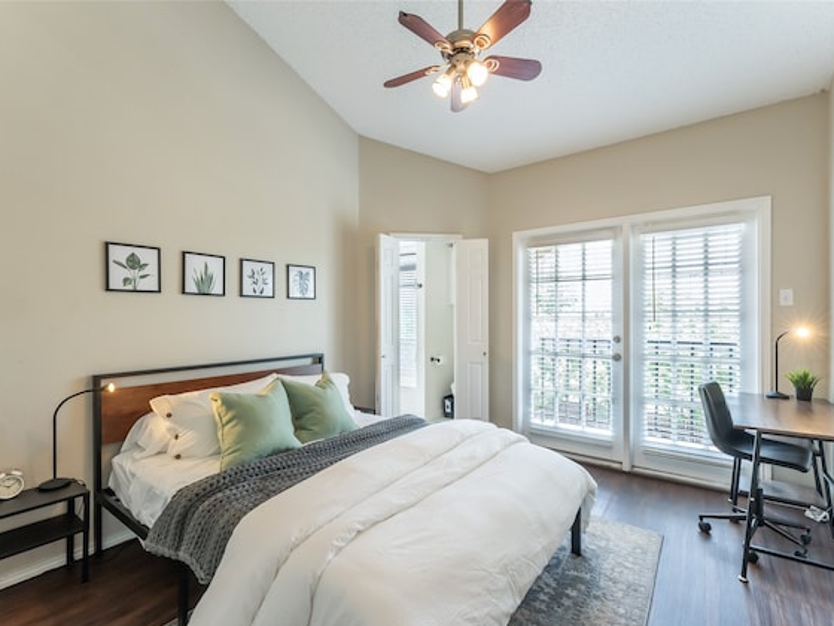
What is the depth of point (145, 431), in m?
2.477
